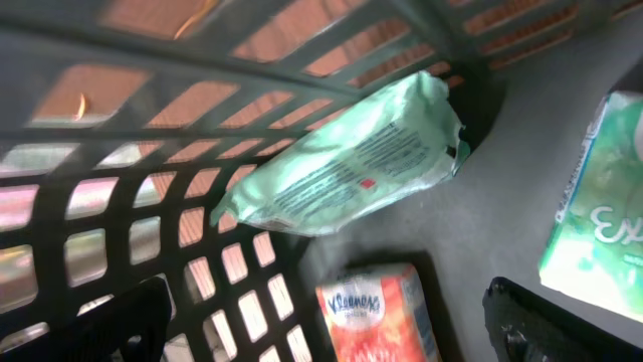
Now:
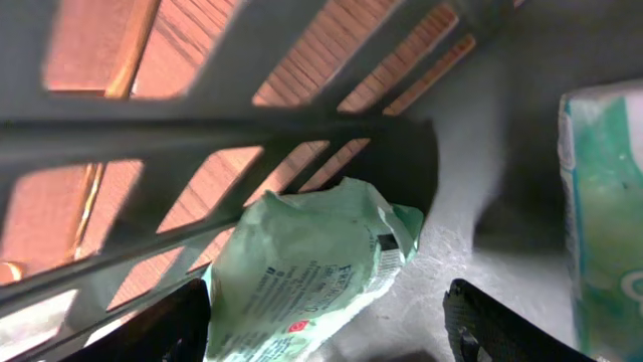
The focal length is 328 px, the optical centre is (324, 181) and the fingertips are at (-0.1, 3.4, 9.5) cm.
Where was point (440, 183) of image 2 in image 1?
[492, 131]
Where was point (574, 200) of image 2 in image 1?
[585, 158]
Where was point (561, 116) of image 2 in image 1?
[601, 104]
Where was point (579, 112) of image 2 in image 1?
[615, 101]
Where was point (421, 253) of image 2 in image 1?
[456, 178]
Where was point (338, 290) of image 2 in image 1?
[412, 163]
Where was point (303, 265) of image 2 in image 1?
[411, 131]
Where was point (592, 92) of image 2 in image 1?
[629, 92]
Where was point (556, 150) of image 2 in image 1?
[587, 126]
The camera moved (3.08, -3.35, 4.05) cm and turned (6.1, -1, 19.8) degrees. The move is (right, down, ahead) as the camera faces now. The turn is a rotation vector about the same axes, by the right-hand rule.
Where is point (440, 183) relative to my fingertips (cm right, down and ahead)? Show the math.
In image 1: (492, 131)
Lens distortion: small
Corrected for the turn = (492, 131) rotated by (-6.1, 1, -19.8) degrees = (475, 111)
Disparity in y = 111 - 183 = -72 px
Pixels from centre = 111 - 181 = -70 px
Depth = (focal length * move down - pixels from centre * move ahead) / disparity = (328 * (-3.35) - (-70) * 4.05) / (-72) = (-1098.8 - (-283.5)) / (-72) = -815.3 / (-72) = 11.3 cm
Right of the camera = (x - centre x) * depth / focal length = (440 - 324) * 11.3 / 328 = 4.0 cm
Down from the camera = (y - centre y) * depth / focal length = (183 - 181) * 11.3 / 328 = 0.1 cm
Offset = (right, down, depth) - fingertips = (4.0, 0.1, 11.3) - (-0.1, 3.4, 9.5) = (4.1, -3.3, 1.8) cm
If I closed now, would that point be between the fingertips? no
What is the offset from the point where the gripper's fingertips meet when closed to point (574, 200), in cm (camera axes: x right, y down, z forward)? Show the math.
In image 1: (585, 158)
Lens distortion: small
Corrected for the turn = (585, 158) rotated by (-6.1, 1, -19.8) degrees = (573, 104)
Disparity in y = 104 - 200 = -96 px
Pixels from centre = 104 - 181 = -77 px
Depth = (focal length * move down - pixels from centre * move ahead) / disparity = (328 * (-3.35) - (-77) * 4.05) / (-96) = (-1098.8 - (-311.85)) / (-96) = -786.95 / (-96) = 8.2 cm
Right of the camera = (x - centre x) * depth / focal length = (574 - 324) * 8.2 / 328 = 6.2 cm
Down from the camera = (y - centre y) * depth / focal length = (200 - 181) * 8.2 / 328 = 0.5 cm
Offset = (right, down, depth) - fingertips = (6.2, 0.5, 8.2) - (-0.1, 3.4, 9.5) = (6.3, -2.9, -1.3) cm
If I closed now, would that point be between the fingertips? no
